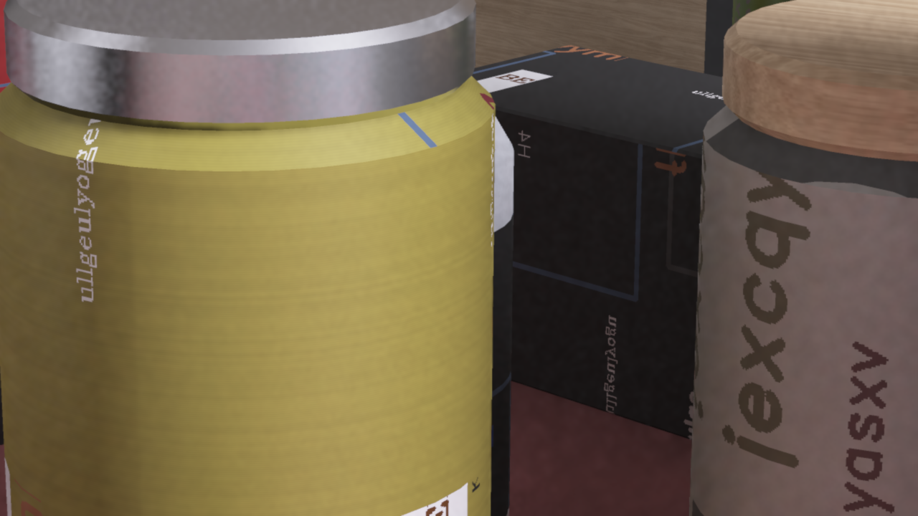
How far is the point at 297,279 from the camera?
418mm

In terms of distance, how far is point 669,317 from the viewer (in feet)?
2.136

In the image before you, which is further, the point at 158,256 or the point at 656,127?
the point at 656,127

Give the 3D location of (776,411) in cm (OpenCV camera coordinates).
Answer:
(5.7, 2.8, 46.5)

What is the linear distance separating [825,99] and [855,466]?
66 millimetres

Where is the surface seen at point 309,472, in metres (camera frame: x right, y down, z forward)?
(-0.025, 0.036, 0.428)

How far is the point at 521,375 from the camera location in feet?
2.270

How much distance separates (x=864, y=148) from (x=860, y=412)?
47 millimetres

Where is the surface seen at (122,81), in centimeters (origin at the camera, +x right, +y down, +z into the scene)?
(-5.4, -2.8, 41.3)

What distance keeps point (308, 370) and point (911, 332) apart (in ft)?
0.349

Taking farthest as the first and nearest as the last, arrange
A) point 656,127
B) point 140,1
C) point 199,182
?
point 656,127
point 140,1
point 199,182

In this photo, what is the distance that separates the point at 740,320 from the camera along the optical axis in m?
0.468

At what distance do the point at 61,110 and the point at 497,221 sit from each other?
0.141m

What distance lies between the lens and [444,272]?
1.425 ft

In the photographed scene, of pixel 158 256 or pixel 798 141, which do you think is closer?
pixel 158 256

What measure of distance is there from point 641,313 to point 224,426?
0.817ft

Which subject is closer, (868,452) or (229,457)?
(229,457)

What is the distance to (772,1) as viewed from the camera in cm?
53.6

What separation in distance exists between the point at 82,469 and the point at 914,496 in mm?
146

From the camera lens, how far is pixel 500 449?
561 millimetres

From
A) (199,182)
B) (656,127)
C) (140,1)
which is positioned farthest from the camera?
(656,127)

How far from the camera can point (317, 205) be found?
0.415 meters

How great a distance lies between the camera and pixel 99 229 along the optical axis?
1.373 ft
